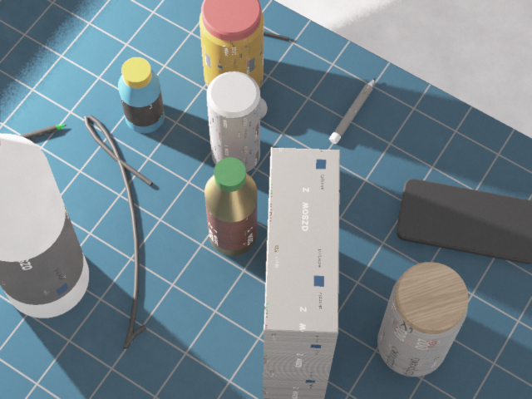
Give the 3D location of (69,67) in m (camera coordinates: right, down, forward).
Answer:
(-0.224, -0.150, 1.243)

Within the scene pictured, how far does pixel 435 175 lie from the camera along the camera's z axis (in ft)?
3.896

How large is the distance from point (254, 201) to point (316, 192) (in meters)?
0.133

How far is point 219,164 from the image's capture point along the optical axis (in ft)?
3.369

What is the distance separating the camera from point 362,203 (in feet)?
3.849

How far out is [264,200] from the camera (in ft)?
3.850

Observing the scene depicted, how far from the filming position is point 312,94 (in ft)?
4.036

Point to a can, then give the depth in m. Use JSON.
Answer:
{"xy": [234, 118], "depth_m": 1.069}

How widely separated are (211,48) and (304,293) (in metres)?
0.346

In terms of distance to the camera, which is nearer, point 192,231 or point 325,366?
point 325,366

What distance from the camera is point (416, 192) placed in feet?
3.838

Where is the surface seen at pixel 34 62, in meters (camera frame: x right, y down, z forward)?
(-0.264, -0.156, 1.245)

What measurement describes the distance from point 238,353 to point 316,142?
0.256 m

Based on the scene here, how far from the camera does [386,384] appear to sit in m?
1.089

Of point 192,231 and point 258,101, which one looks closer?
point 258,101

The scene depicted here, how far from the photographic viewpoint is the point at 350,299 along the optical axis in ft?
3.696

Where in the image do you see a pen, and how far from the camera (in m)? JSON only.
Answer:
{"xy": [352, 112], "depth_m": 1.209}

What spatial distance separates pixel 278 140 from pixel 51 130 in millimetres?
250
